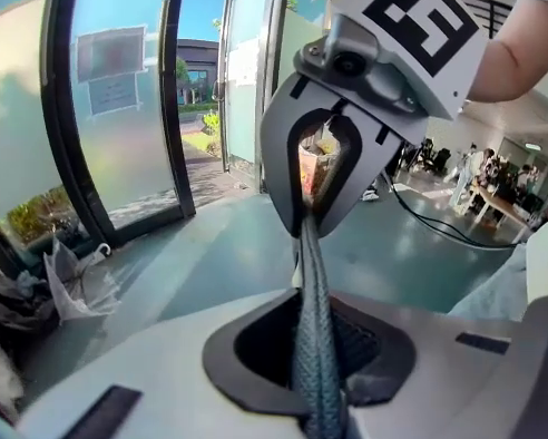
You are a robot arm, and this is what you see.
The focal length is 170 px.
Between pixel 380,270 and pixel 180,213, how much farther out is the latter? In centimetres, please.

About 27.6 cm.

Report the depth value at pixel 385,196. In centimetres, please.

About 198.1 cm.

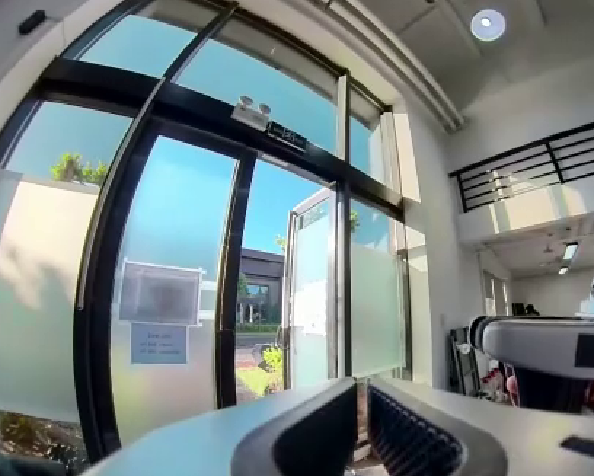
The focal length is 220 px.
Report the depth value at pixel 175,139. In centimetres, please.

About 152.9 cm.

